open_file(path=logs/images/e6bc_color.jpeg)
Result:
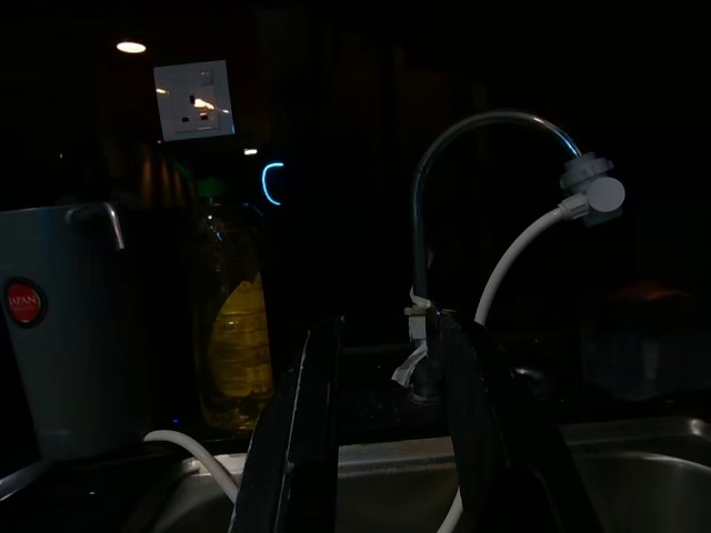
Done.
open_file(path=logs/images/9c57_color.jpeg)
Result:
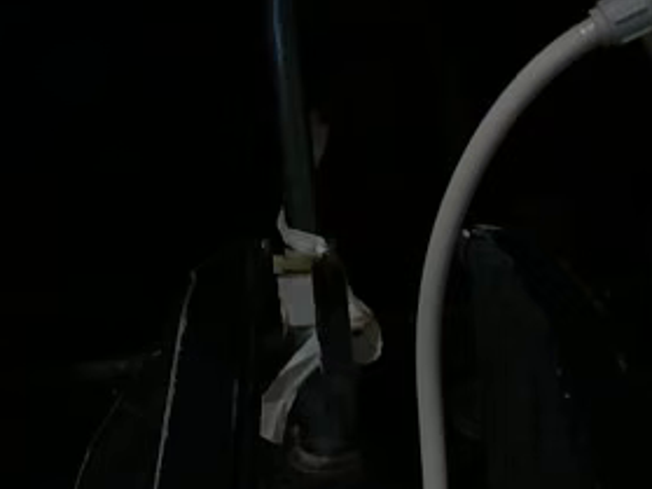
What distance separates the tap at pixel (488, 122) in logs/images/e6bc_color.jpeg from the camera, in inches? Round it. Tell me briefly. Around 16 in.
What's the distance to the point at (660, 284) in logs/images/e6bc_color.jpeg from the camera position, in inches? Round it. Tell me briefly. The point at (660, 284) in logs/images/e6bc_color.jpeg sits about 19 in away.
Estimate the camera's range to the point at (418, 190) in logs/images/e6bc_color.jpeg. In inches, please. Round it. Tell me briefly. It's about 17 in away.
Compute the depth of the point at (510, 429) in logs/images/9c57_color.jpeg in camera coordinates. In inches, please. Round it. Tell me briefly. Roughly 4 in from the viewpoint.
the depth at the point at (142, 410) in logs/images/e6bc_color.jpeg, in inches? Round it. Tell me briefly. Its depth is about 17 in.
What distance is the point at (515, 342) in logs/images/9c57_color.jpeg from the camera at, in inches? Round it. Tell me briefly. Close to 4 in.
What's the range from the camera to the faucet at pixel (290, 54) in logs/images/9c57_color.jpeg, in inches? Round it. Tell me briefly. The depth is 16 in.
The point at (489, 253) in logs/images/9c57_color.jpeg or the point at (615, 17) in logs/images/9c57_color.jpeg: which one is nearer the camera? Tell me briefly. The point at (489, 253) in logs/images/9c57_color.jpeg is nearer the lens.
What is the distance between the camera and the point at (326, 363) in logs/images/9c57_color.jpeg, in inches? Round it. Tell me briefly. The depth is 16 in.
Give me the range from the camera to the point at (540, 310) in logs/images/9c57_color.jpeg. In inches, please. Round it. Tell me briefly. Roughly 4 in.
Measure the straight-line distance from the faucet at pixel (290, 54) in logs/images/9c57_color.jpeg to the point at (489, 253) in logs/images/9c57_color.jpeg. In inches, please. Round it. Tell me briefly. ~12 in
